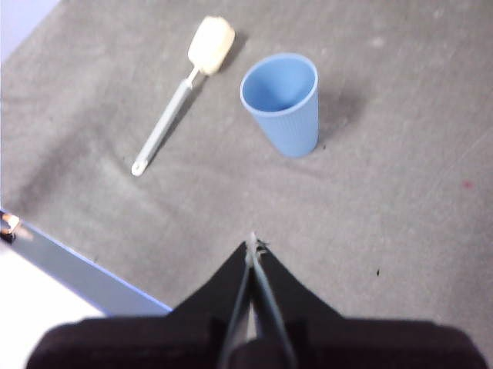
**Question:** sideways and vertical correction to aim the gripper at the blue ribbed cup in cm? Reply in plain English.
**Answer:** 3.3 cm right and 2.9 cm up, roughly.

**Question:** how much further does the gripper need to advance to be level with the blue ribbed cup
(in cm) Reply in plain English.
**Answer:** 30.8 cm or so.

